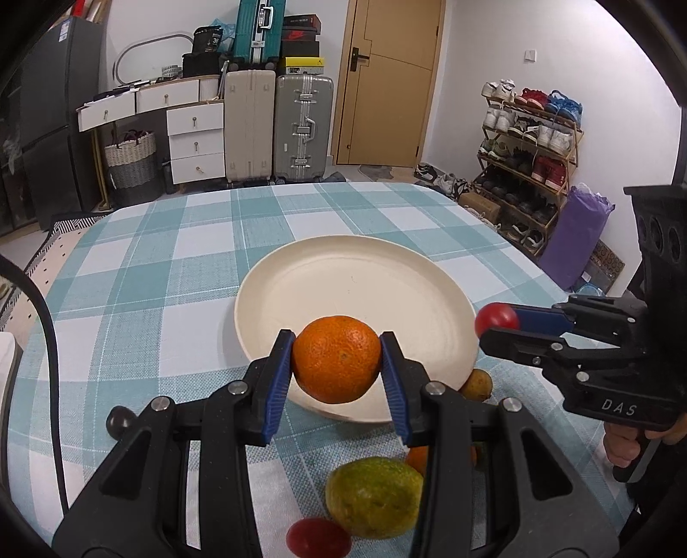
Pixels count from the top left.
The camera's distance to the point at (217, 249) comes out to 31.6 centimetres.
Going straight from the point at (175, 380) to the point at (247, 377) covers 14.4 centimetres.
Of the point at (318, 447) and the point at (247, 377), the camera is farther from the point at (318, 447).
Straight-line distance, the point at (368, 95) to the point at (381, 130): 38.6 centimetres.
